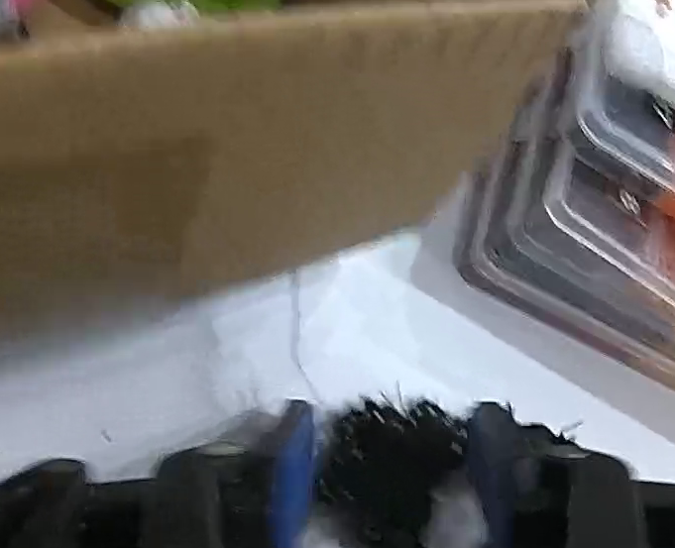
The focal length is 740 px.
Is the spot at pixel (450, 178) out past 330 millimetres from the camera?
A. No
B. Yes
A
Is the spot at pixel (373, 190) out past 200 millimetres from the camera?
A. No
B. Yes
A
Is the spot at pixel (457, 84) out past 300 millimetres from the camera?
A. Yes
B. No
B
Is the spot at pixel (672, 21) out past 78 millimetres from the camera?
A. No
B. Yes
B
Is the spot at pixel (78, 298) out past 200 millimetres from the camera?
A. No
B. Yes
A
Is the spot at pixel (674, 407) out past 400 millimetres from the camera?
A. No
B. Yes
A
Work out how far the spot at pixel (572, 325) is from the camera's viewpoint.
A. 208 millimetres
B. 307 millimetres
A
